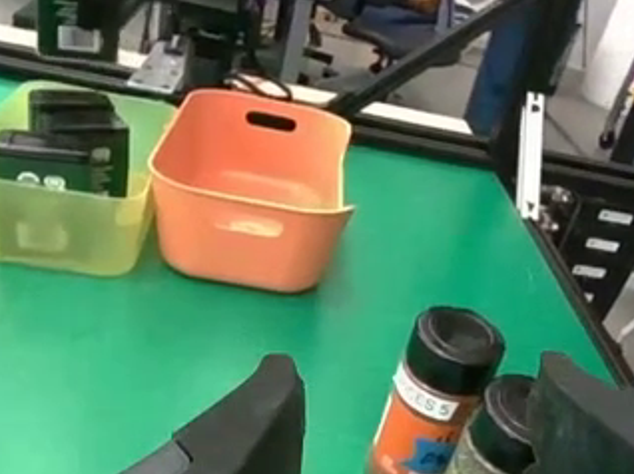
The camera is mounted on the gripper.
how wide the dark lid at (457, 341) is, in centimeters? Just about 4.2 centimeters.
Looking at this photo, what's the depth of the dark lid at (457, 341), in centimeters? That's 30.3 centimeters.
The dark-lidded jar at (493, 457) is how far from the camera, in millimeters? It's roughly 267 millimeters from the lens.
